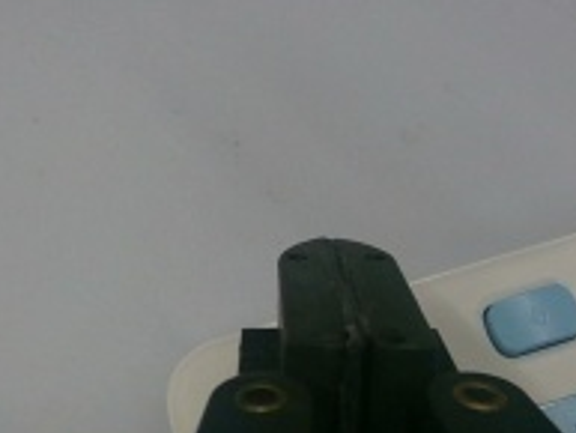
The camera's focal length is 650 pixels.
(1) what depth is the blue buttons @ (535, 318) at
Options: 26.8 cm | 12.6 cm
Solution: 12.6 cm
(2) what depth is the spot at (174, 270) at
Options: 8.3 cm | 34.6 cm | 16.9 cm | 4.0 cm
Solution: 16.9 cm
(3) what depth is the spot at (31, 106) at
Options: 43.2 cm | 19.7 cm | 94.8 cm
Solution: 19.7 cm
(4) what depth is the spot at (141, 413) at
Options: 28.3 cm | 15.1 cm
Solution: 15.1 cm
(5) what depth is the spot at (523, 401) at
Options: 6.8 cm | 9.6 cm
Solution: 6.8 cm
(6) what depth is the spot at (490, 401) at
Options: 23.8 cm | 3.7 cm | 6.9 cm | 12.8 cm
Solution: 6.9 cm
